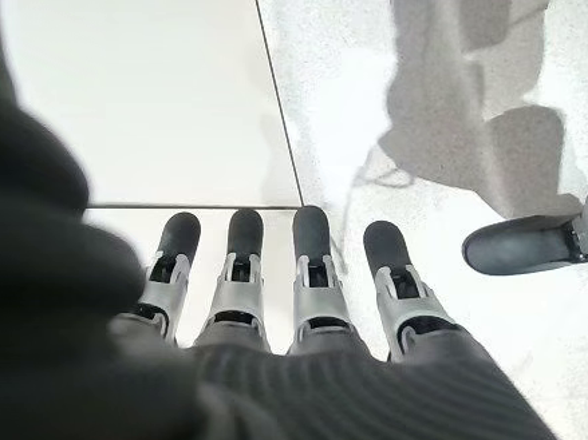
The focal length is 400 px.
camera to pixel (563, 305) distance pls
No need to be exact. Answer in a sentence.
The depth is 48 cm.

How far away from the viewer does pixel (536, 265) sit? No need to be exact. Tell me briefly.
47 cm or so.

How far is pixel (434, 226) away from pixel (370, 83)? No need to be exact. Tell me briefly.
20 cm

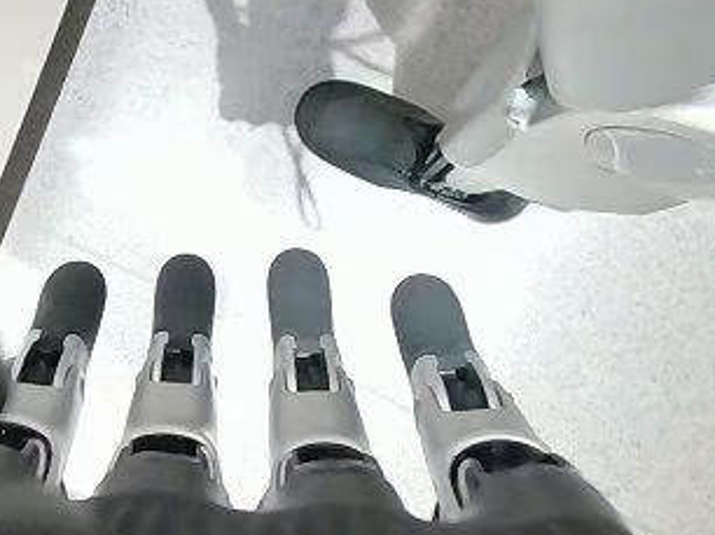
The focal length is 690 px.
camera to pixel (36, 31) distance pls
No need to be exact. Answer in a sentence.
The depth is 42 cm.

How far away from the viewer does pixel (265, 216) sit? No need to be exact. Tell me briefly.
53 cm or so.

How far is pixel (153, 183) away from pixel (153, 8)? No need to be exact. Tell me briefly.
13 cm

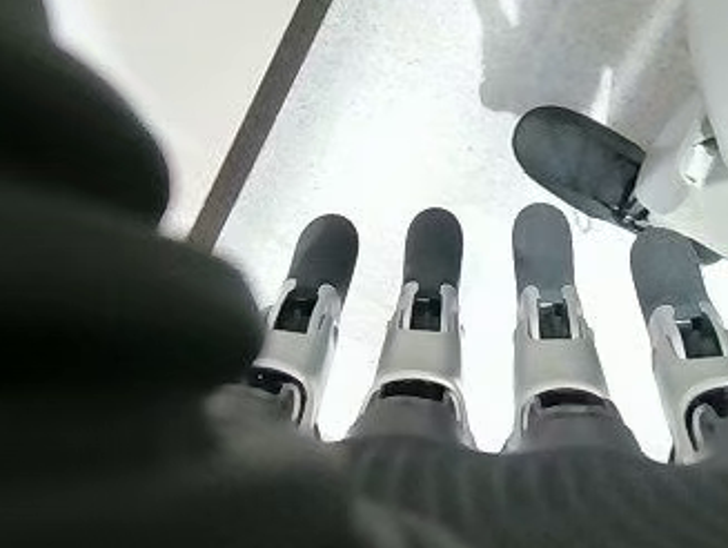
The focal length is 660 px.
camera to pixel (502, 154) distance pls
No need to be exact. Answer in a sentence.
The depth is 49 cm.

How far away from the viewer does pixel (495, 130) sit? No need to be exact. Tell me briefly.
49 cm or so.

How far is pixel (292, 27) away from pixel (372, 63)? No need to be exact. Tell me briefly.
7 cm

